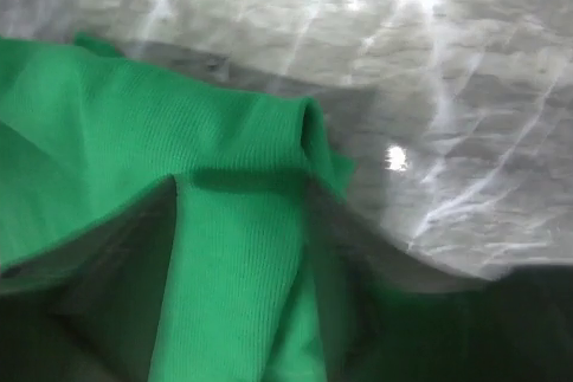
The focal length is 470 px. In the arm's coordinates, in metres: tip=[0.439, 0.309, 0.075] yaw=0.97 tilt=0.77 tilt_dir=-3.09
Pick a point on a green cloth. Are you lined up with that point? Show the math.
Green cloth: at (96, 124)
Spot straight below the gripper: (247, 181)
Error right in the image ≈ -0.062 m
Error up in the image ≈ 0.012 m
Image right, in the arm's axes = (cos(yaw), sin(yaw)) = (cos(0.97), sin(0.97)) = (0.565, 0.825)
Image up, in the arm's axes = (-sin(yaw), cos(yaw)) = (-0.825, 0.565)
Move = error right · image right + error up · image up = -0.062 · (0.565, 0.825) + 0.012 · (-0.825, 0.565) = (-0.045, -0.044) m
New position = tip + move = (0.439, 0.309) + (-0.045, -0.044) = (0.394, 0.265) m
Distance to move = √((-0.045)² + (-0.044)²) = 0.063 m
Lined up (within 0.02 m)? 0.063 ≥ 0.02, so no
